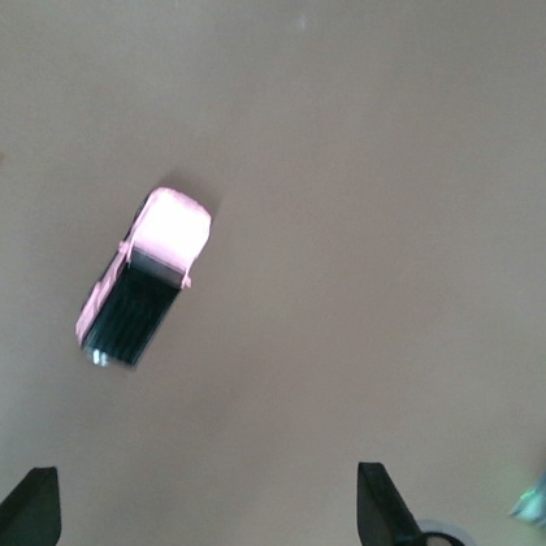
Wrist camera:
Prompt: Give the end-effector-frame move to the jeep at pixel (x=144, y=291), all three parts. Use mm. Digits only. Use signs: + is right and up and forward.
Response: -57, +41, +183

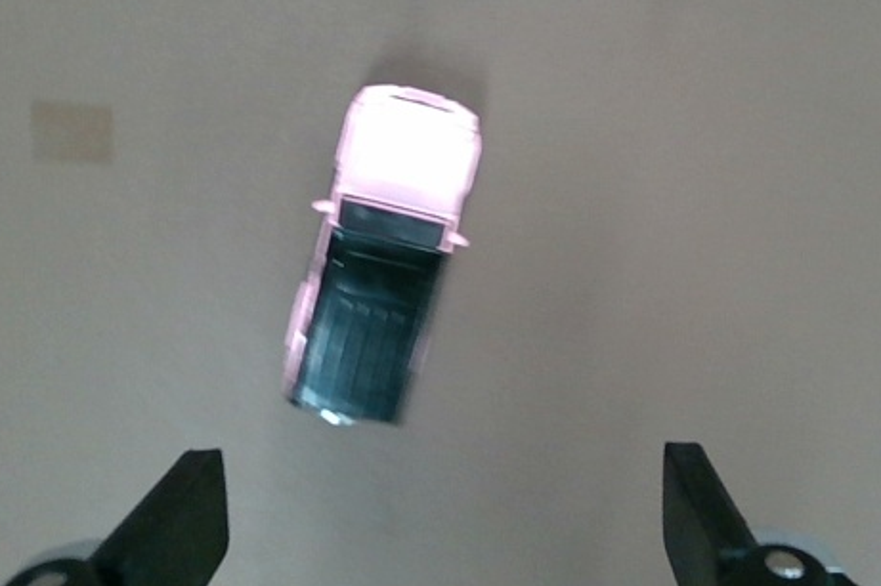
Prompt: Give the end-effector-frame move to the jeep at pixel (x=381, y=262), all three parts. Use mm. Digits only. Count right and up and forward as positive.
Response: -31, +24, +107

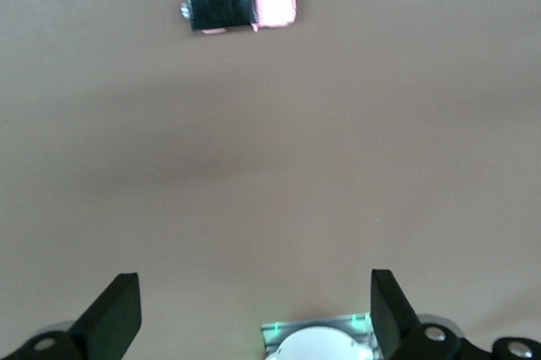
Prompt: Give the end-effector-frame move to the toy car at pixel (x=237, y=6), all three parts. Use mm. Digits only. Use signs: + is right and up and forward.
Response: -43, +183, +308

